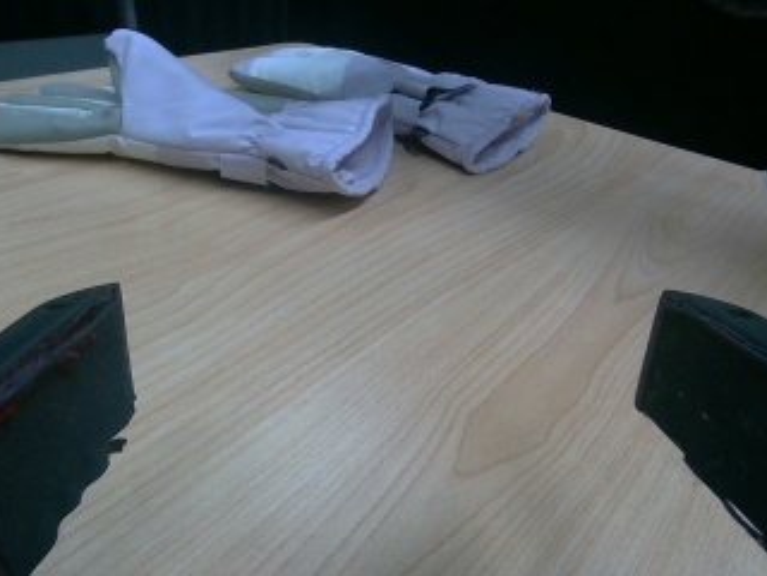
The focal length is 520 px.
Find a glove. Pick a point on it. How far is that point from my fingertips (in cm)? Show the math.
Where the fingertips would meet: at (380, 323), depth ~ 11.4 cm
Glove: at (475, 118), depth ~ 32.7 cm
Ahead = object depth - fingertip depth = 32.7 - 11.4 = 21.3 cm
Right of the fingertips ~ 7.9 cm
Down from the fingertips ~ -11.4 cm
Total distance = sqrt(ahead**2 + right**2 + down**2) = sqrt(21.3**2 + 7.9**2 + (-11.4)**2) = 25.4 cm
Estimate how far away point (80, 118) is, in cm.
30.0
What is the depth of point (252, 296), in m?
0.214
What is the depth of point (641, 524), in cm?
14.3
